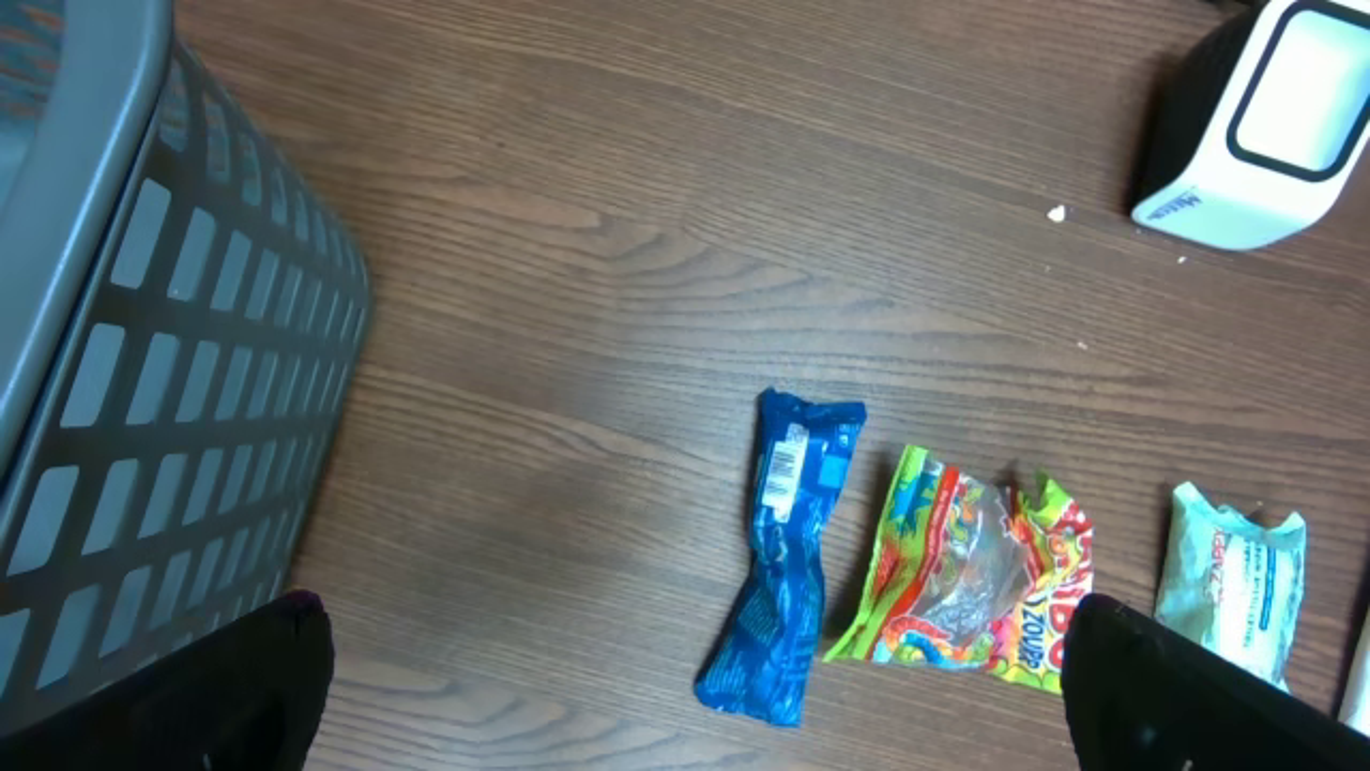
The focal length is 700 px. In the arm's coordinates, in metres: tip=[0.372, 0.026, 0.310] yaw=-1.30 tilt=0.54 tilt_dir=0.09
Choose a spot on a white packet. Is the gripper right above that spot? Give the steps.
White packet: at (1229, 598)
Spot straight below the gripper: (627, 481)
Offset right in the picture ≈ 0.344 m
Offset up in the picture ≈ -0.061 m
Picture right, in the arm's axes = (cos(yaw), sin(yaw)) = (cos(-1.30), sin(-1.30)) = (0.267, -0.964)
Picture up, in the arm's axes = (-sin(yaw), cos(yaw)) = (0.964, 0.267)
Move = offset right * picture right + offset up * picture up = 0.344 * (0.267, -0.964) + (-0.061) * (0.964, 0.267) = (0.033, -0.348) m
Goal = tip + move = (0.372, 0.026) + (0.033, -0.348) = (0.405, -0.322) m
Length of the move = sqrt(0.033^2 + (-0.348)^2) = 0.350 m
Lined up (within 0.02 m)? 0.350 >= 0.02, so no
